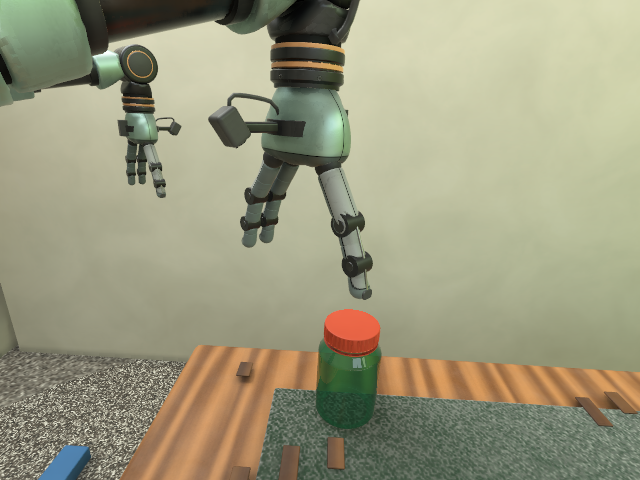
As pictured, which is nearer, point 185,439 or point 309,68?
point 309,68

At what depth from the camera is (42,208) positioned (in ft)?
4.539

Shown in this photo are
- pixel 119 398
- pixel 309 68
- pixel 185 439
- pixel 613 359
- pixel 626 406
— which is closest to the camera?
pixel 309 68

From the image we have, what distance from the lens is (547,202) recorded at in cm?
131.0

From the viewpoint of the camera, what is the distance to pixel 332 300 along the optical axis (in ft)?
4.856

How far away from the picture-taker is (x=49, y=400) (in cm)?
137.2

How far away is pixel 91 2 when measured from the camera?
163 millimetres

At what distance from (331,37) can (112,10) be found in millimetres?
143

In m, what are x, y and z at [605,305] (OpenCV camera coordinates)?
(1.161, 0.266, 1.446)

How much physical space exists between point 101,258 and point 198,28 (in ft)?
3.136

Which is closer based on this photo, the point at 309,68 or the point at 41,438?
the point at 309,68

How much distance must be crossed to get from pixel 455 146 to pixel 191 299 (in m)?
1.199

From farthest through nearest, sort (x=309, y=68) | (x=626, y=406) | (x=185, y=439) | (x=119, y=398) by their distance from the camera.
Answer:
(x=119, y=398), (x=626, y=406), (x=185, y=439), (x=309, y=68)

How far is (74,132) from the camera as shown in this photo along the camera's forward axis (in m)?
1.280

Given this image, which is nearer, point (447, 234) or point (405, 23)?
point (405, 23)

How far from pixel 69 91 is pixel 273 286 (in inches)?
39.61

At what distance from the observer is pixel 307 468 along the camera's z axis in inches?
15.61

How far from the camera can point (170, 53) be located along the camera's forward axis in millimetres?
1181

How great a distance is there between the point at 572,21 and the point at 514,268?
33.39 inches

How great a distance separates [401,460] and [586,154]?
51.55 inches

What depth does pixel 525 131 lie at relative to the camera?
1228mm

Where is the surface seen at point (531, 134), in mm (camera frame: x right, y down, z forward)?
(732, -365, 1231)

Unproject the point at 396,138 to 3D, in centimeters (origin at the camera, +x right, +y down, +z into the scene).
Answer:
(26.9, -35.7, 125.0)
